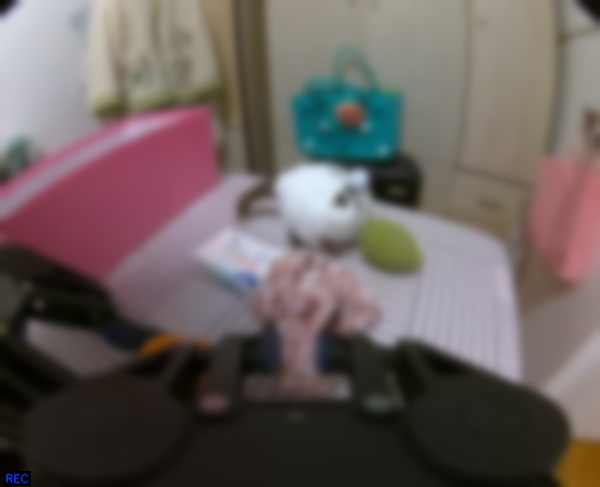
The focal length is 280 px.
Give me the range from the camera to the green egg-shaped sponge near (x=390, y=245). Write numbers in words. Nine inches
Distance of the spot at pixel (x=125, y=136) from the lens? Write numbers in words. Fifteen inches
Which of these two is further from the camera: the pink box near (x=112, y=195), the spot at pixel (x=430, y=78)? The spot at pixel (x=430, y=78)
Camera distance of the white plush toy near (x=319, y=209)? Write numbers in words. Nine inches
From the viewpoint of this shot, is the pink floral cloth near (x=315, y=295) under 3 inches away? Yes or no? No
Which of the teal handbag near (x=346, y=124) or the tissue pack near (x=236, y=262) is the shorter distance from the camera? The tissue pack
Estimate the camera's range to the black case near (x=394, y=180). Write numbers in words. Twenty-nine inches
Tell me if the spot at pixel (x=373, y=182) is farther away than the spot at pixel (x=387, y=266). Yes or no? Yes
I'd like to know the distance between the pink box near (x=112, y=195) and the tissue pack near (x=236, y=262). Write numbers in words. Six inches
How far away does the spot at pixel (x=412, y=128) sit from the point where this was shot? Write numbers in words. Thirty-two inches
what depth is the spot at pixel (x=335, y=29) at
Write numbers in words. Twenty-seven inches
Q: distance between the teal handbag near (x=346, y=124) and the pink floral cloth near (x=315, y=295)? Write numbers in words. Twenty-eight inches
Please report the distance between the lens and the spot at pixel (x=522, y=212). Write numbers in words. Thirty-two inches
